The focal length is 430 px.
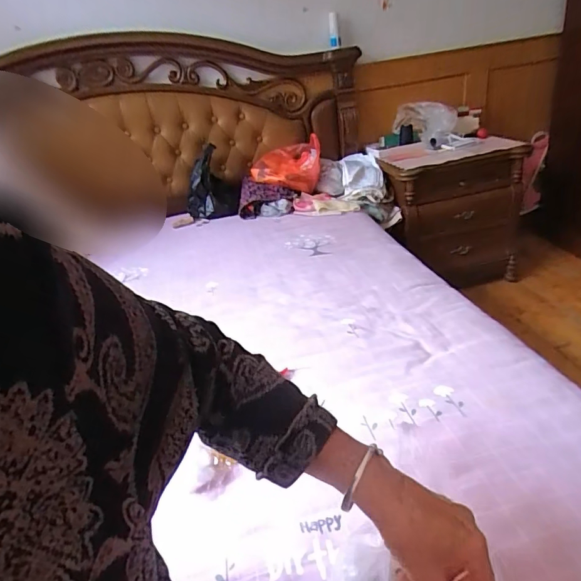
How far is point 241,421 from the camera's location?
380mm

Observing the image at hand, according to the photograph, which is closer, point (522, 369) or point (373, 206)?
point (522, 369)

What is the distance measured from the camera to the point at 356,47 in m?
1.557

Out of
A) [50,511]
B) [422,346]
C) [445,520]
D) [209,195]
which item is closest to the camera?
[50,511]

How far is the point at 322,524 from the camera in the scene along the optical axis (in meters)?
0.540

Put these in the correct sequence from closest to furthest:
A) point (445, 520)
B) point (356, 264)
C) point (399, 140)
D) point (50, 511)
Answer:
point (50, 511) → point (445, 520) → point (356, 264) → point (399, 140)

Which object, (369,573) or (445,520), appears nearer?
(445,520)

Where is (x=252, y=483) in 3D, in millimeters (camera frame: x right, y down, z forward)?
(-54, 276, 621)

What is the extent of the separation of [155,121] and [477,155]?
1110 millimetres

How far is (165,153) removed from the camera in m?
1.553

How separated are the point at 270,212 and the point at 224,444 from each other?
3.752ft

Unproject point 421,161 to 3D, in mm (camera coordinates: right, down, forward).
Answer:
(456, -449, 1491)

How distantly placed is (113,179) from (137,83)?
353 millimetres

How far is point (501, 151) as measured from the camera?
1.435m

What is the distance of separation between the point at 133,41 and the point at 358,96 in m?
0.774

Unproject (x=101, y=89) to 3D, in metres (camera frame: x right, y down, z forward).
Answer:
(-0.640, -0.680, 1.468)

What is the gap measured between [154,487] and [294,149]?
1450mm

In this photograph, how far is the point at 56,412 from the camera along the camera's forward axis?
193 mm

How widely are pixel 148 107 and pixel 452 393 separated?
4.358ft

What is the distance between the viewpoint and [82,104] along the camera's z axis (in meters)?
1.487

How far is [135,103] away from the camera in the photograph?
1476 millimetres

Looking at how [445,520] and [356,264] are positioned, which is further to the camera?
[356,264]

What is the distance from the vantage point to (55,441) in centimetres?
19.4
